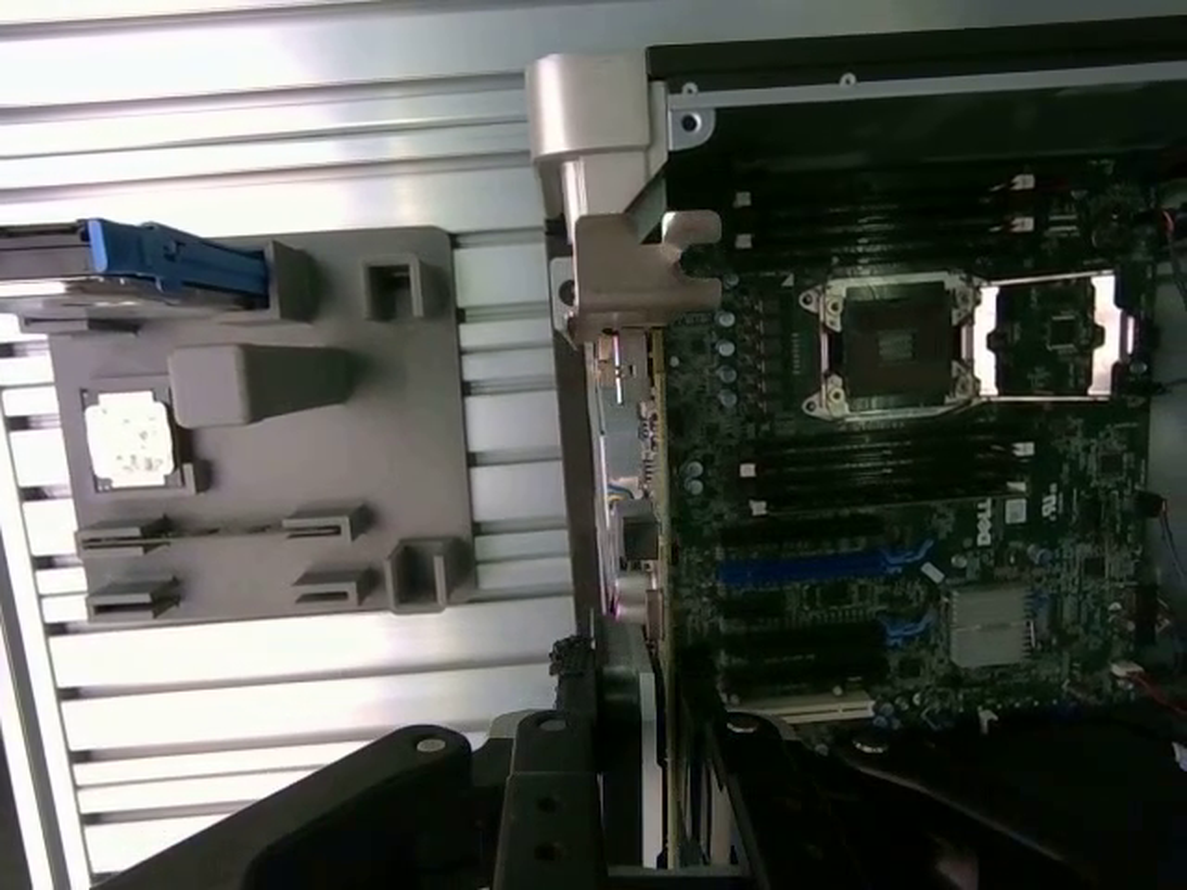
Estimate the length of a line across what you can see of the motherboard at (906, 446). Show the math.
Actual size ≈ 30.5 cm
Edge pixels: (906, 169), (906, 724)
Apparent size = 724 - 169 = 555 px
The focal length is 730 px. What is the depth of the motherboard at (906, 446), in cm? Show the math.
Distance from the camera = focal length * actual size / apparent size = 730 * 30.5 / 555 = 40.1 cm
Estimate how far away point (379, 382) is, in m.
0.396
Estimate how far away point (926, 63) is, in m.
0.224
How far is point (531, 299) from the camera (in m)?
0.395
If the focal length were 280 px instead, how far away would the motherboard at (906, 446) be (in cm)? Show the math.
Distance from the camera = focal length * actual size / apparent size = 280 * 30.5 / 555 = 15.4 cm
